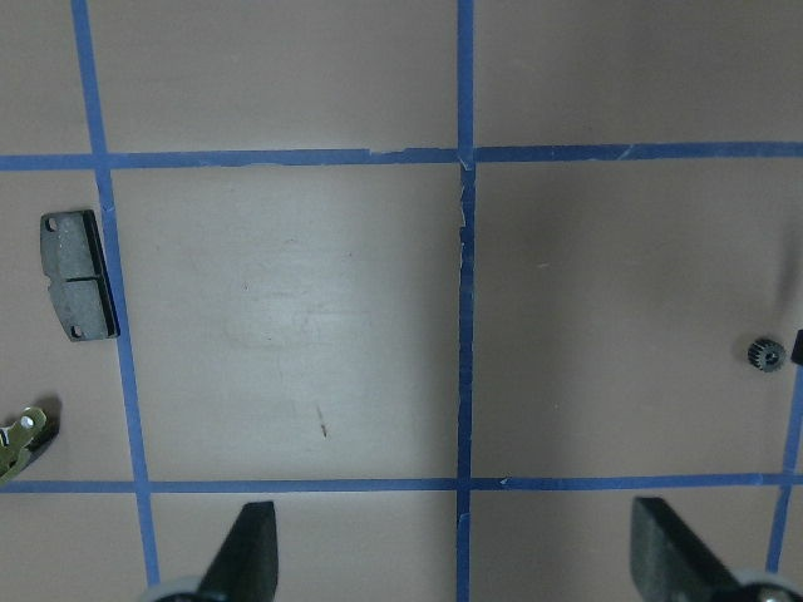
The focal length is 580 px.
What's the left-right separation from the fingertips to the small black gear seen at 765,354? A rough figure will do. Reply in plain English. Answer: The arm's lateral step to align the jaws with the small black gear seen at 765,354 is 24cm to the right.
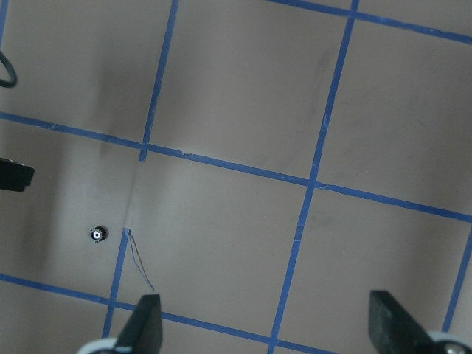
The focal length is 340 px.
What's the left-right separation from the fingertips to the small black gear seen at 99,232? A rough figure will do. Reply in plain English. Answer: The arm's lateral step to align the jaws with the small black gear seen at 99,232 is 22cm to the left.
